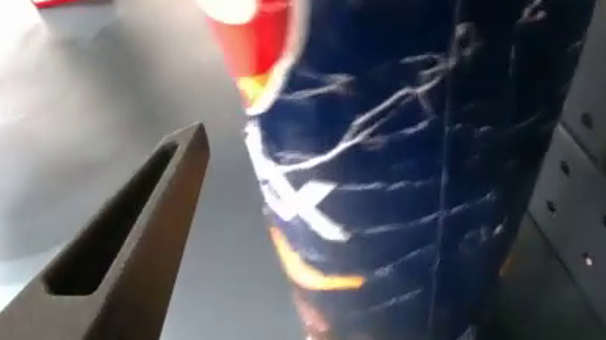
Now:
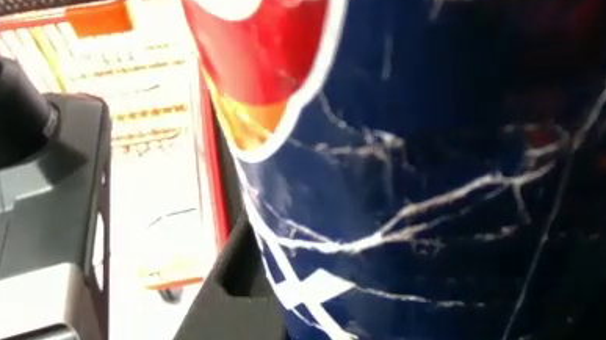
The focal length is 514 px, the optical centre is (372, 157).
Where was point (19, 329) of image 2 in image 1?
out of view
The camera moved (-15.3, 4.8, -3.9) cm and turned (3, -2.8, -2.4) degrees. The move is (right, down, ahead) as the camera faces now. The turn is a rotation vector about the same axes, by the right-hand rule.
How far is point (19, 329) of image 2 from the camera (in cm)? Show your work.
Same point in image 1: out of view, so can't triangulate
Depth by eye ≈ 33.9 cm
